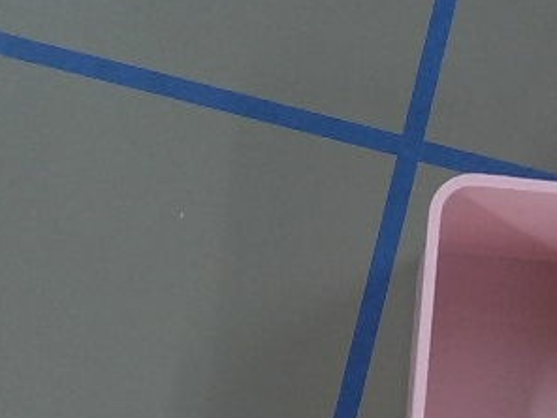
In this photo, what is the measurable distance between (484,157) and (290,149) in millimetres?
88

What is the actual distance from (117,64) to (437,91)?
0.144 metres

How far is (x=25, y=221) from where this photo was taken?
397 millimetres

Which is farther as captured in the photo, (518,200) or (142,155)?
(142,155)

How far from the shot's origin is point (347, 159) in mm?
398

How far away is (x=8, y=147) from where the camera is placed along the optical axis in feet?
1.326

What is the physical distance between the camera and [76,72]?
16.12 inches

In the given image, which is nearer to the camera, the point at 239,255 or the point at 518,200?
the point at 518,200

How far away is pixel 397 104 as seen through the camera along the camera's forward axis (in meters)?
0.402

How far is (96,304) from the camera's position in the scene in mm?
389

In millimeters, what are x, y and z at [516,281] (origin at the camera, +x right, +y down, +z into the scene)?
(106, 32, 382)

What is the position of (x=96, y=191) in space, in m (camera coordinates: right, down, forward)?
(-0.079, -0.007, 0.399)

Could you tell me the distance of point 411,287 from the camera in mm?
386

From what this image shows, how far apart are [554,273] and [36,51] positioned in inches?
9.86

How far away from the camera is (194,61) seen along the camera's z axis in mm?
408

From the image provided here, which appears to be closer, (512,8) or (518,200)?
(518,200)

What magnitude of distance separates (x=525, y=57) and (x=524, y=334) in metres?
0.128

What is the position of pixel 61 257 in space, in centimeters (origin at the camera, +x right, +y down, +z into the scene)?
(-9.4, 2.1, 39.4)

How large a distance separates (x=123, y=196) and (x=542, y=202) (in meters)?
0.187

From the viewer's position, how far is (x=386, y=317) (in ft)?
1.258

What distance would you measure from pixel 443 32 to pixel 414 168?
0.065m
